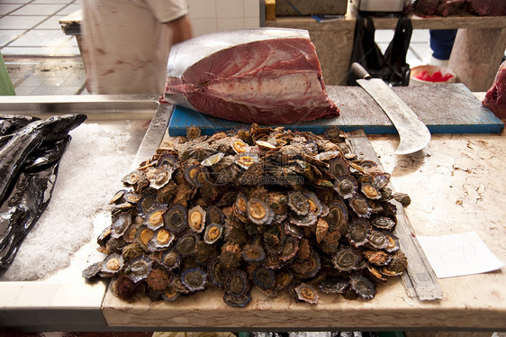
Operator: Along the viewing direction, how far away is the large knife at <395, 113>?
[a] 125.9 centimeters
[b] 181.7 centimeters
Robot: a
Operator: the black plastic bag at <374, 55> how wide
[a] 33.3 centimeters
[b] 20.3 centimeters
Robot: a
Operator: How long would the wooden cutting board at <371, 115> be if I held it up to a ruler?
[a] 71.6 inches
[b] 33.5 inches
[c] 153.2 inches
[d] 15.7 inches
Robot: b
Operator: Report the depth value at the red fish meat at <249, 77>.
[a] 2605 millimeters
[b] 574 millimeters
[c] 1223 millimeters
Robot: c
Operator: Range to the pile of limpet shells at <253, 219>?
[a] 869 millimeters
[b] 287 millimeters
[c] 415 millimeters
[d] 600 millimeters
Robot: a
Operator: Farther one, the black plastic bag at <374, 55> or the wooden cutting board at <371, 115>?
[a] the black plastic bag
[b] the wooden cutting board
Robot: a
